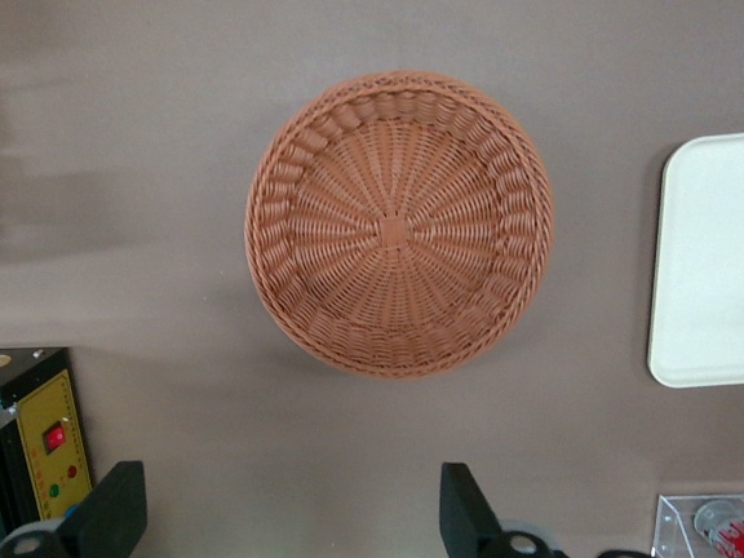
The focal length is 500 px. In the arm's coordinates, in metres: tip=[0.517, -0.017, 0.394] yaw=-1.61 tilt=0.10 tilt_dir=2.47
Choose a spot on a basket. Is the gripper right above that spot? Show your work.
Basket: pixel (398, 225)
Where the gripper would land: (341, 271)
Error right in the picture ≈ 0.060 m
Error up in the picture ≈ 0.048 m
Picture right, in the arm's axes = (cos(yaw), sin(yaw)) = (cos(-1.61), sin(-1.61)) = (-0.039, -0.999)
Picture up, in the arm's axes = (-sin(yaw), cos(yaw)) = (0.999, -0.039)
Move = error right × picture right + error up × picture up = 0.060 × (-0.039, -0.999) + 0.048 × (0.999, -0.039) = (0.046, -0.062) m
Goal = tip + move = (0.517, -0.017) + (0.046, -0.062) = (0.563, -0.079) m
Distance to move = √(0.046² + (-0.062)²) = 0.077 m
Lined up (within 0.02 m)? 0.077 ≥ 0.02, so no
